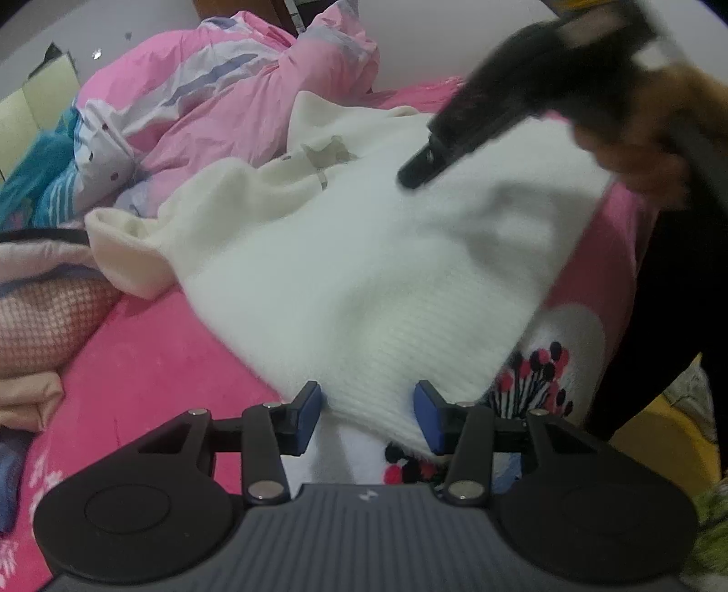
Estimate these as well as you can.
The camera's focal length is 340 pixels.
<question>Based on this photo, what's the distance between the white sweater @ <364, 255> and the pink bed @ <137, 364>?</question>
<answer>9.0 inches</answer>
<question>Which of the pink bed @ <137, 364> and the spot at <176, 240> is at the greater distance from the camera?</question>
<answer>the spot at <176, 240></answer>
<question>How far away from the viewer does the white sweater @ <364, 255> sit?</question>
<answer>9.8 inches</answer>
